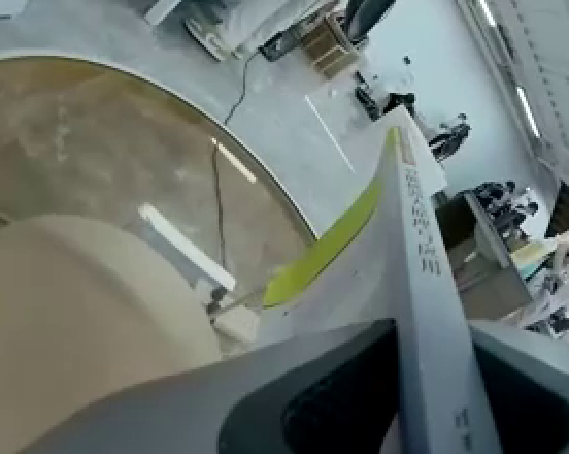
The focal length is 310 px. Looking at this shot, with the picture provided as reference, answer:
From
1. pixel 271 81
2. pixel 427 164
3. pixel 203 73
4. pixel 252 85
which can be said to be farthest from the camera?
pixel 427 164

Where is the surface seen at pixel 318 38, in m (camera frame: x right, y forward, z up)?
(0.244, 3.058, 2.035)

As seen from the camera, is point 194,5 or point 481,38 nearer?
point 194,5

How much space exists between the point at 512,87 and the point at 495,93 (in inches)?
12.65

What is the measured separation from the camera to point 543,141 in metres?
3.963

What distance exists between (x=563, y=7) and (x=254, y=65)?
323.4 cm

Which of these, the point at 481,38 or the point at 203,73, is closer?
the point at 203,73

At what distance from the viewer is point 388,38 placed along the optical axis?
4342mm

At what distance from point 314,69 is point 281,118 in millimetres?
1672

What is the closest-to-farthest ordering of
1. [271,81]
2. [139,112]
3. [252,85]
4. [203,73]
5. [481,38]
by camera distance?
[139,112] < [203,73] < [252,85] < [271,81] < [481,38]

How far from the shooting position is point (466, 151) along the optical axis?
15.302 ft

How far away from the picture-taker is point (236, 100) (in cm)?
154.0

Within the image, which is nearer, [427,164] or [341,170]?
[341,170]

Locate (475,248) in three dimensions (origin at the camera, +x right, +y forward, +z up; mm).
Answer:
(1270, 1876, -198)

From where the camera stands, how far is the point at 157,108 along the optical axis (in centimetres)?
43.3

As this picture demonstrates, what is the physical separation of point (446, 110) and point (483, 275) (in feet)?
13.191

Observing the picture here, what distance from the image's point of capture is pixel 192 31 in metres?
1.384

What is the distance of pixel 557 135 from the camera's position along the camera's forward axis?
373.7 cm

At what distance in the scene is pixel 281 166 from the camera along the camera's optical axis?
1609mm

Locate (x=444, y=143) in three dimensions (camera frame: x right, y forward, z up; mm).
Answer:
(2598, 4576, 1369)

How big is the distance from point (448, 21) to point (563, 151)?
3.163 metres

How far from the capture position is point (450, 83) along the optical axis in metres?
4.287

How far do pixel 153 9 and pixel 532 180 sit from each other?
19.737 ft
